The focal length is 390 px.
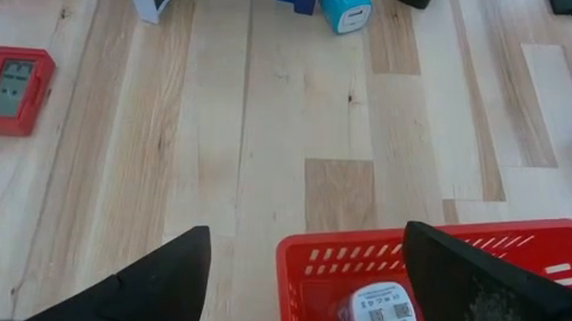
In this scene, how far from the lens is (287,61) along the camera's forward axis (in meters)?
0.294

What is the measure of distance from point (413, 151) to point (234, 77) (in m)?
0.138

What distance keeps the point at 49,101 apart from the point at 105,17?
8.3cm

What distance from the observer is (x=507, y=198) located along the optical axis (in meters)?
0.257

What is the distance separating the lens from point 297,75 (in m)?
0.289

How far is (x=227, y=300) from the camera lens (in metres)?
0.217

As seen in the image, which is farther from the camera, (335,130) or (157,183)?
(335,130)

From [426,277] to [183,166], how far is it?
0.621ft

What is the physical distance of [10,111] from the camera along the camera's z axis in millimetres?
246

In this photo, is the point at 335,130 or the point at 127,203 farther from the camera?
the point at 335,130

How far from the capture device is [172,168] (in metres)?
0.250

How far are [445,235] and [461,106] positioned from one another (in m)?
0.217

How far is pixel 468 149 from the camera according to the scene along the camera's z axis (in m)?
0.271

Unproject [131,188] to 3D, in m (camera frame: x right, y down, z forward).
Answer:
(-0.099, 0.018, 0.242)

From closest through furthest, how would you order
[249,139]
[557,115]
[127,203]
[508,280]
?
[508,280]
[127,203]
[249,139]
[557,115]

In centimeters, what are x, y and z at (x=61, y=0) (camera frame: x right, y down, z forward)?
(-18.1, -12.9, 30.6)

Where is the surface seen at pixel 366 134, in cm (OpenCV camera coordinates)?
(5.6, -1.8, 27.1)

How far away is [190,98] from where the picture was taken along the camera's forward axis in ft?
0.898

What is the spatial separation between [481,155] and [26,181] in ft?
0.995

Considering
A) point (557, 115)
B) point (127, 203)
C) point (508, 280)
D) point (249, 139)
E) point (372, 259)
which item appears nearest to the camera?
point (508, 280)

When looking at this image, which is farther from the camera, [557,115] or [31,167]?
[557,115]

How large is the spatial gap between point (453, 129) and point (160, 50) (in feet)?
0.734

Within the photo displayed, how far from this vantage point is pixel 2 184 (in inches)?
9.34
